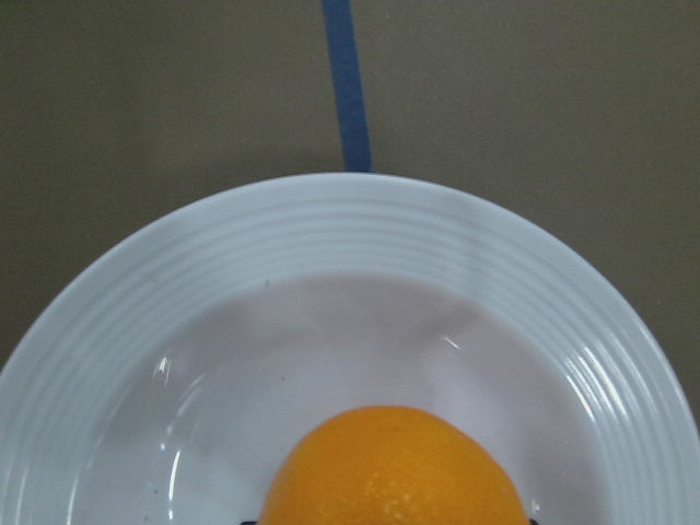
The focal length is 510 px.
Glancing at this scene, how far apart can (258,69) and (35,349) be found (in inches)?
4.58

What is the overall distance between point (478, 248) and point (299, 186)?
57mm

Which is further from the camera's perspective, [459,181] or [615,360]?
[459,181]

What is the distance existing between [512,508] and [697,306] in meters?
0.113

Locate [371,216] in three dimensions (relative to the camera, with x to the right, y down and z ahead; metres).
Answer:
(0.006, -0.015, 0.151)

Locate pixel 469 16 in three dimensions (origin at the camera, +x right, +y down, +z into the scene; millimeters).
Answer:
(44, -91, 186)

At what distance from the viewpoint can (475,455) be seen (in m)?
0.143

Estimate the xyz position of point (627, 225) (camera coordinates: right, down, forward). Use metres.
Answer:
(0.105, -0.015, 0.191)

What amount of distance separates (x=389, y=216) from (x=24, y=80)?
139mm

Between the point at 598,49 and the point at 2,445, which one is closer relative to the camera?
the point at 2,445

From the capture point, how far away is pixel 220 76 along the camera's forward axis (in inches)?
7.16

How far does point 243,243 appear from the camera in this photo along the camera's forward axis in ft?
0.493

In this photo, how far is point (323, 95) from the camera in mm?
184

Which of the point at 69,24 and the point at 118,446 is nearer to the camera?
the point at 118,446

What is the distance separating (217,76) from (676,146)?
0.569 feet

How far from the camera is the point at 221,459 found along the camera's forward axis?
170 mm

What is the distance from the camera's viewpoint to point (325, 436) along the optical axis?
0.461ft

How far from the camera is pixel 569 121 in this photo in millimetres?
189

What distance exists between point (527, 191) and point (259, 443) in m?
0.132

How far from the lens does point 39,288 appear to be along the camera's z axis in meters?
0.180

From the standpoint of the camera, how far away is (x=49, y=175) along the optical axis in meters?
0.180
